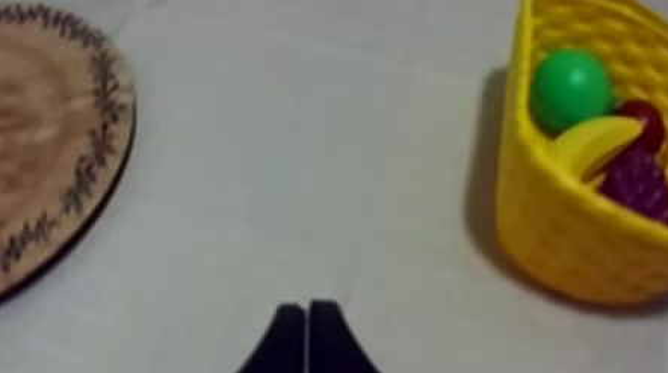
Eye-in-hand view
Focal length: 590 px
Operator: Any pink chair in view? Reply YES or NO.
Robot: NO
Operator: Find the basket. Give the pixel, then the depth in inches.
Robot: [576, 243], 11.5 in
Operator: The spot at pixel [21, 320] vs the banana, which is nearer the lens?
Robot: The spot at pixel [21, 320]
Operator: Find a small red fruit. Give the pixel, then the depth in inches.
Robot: [647, 123], 15.3 in
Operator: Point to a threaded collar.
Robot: Can't see any threaded collar
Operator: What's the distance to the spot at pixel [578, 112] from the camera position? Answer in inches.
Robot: 15.4 in
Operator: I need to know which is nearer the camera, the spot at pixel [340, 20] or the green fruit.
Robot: The green fruit
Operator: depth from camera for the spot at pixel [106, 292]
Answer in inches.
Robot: 12.1 in
